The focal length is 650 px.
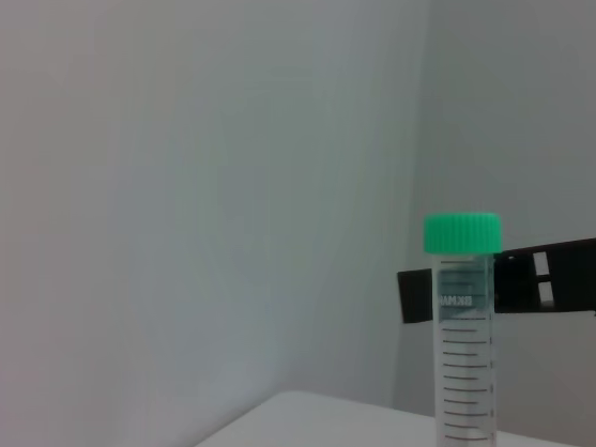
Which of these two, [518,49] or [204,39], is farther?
[518,49]

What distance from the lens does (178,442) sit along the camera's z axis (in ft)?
1.94

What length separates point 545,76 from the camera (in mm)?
1010

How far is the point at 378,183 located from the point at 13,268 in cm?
63.4

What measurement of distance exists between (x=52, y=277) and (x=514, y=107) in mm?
801

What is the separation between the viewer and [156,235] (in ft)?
1.79

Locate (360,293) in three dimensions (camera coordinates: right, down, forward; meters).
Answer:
(0.090, 0.102, 0.946)

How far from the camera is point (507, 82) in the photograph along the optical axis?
3.402 feet

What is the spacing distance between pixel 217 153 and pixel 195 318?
0.506ft

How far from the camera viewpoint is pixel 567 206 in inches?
39.25

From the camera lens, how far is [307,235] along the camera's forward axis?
784mm

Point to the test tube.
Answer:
[462, 347]

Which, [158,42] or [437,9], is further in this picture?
[437,9]

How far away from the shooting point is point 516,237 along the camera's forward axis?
103.6 cm

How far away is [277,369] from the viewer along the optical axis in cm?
74.6

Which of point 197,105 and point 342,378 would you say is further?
point 342,378

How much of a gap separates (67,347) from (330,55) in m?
0.49

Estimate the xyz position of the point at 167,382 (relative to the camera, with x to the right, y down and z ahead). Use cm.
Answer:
(-11.4, 13.9, 57.3)
